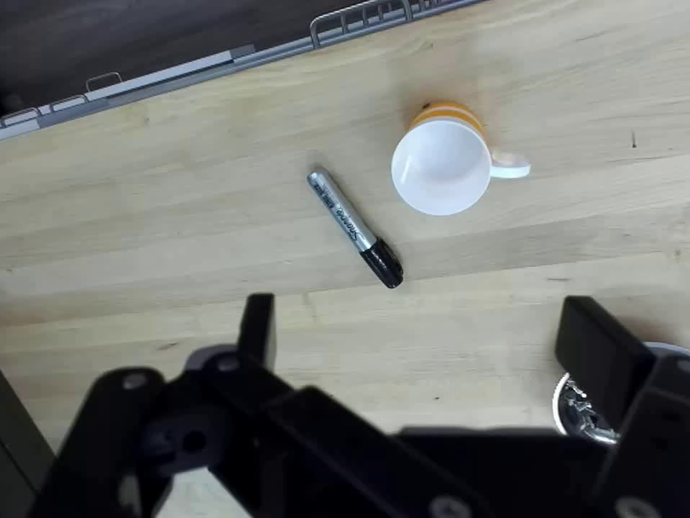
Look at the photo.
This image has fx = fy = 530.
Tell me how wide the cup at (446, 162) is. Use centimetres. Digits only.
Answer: 7.3
